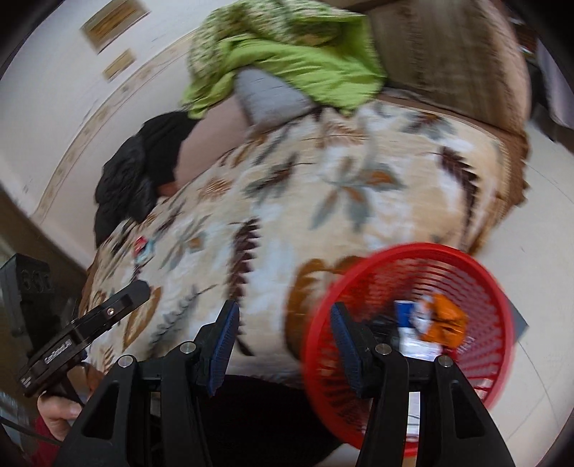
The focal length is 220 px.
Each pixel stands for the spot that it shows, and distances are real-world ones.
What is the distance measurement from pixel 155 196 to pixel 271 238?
0.683 m

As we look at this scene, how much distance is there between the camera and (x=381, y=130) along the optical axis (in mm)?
367

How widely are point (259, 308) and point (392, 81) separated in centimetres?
70.3

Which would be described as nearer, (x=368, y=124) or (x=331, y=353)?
(x=331, y=353)

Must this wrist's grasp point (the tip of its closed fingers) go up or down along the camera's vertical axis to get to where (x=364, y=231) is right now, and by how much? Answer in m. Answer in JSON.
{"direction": "up", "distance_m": 0.057}

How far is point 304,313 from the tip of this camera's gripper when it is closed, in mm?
130

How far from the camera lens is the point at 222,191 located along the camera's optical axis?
531 millimetres

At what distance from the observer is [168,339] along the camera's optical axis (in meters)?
0.300

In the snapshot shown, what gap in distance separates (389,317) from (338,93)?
23.26 inches

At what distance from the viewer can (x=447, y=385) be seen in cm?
4.9

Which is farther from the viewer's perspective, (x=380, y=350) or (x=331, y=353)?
(x=331, y=353)

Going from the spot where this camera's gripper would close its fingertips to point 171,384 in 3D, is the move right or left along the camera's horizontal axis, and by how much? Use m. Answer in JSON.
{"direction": "left", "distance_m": 0.037}

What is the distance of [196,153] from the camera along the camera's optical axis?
74.4 centimetres

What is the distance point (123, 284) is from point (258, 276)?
1.527 ft

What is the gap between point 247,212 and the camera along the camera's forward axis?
0.409 m

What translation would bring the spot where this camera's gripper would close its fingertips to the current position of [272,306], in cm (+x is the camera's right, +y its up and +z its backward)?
(-1.4, -3.7, -13.6)

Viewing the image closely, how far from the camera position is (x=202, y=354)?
7.4 centimetres

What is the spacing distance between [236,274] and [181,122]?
756 millimetres

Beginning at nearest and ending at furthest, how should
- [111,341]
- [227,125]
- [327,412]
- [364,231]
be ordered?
[327,412], [364,231], [111,341], [227,125]

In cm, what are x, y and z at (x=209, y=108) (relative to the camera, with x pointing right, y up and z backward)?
(-29.0, 54.7, -70.4)

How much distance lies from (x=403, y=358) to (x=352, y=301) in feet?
0.575

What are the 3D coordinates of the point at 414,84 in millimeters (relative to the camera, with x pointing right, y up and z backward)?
(346, 429, -378)

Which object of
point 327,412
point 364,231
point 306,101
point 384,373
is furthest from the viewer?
point 306,101

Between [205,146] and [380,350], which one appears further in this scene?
[205,146]

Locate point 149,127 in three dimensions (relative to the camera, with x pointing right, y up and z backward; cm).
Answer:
(-61.9, 55.8, -77.0)

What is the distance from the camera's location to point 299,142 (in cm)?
50.3

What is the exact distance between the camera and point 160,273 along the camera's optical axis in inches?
17.12
